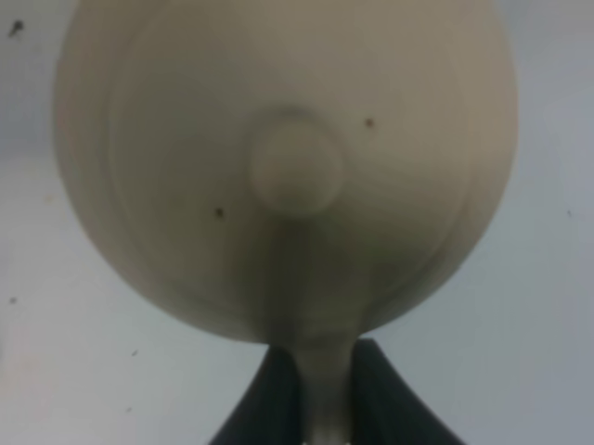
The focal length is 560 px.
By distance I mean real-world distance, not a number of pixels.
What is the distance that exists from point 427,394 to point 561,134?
20.0 cm

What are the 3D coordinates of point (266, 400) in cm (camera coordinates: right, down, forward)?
(-0.5, 2.9, 9.2)

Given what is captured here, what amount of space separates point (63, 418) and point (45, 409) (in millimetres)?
24

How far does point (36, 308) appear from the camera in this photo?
8.62 inches

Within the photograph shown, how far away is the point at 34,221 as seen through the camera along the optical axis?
18.7 centimetres

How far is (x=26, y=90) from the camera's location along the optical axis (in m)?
0.154

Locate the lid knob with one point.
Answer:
(295, 167)

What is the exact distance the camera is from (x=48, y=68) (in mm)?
154

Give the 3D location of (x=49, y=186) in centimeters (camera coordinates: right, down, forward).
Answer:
(-7.9, -1.2, 18.1)

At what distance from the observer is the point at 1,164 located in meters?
0.164

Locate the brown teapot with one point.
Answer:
[278, 139]

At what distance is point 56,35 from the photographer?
0.150m

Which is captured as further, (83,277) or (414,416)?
(83,277)

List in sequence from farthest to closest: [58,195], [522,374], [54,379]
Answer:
1. [522,374]
2. [54,379]
3. [58,195]

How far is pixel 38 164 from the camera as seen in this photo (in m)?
0.173

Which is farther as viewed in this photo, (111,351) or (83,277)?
(111,351)

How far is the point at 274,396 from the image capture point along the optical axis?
9.3cm

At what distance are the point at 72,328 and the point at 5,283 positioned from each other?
0.055m

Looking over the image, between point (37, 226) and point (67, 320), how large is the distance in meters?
0.064
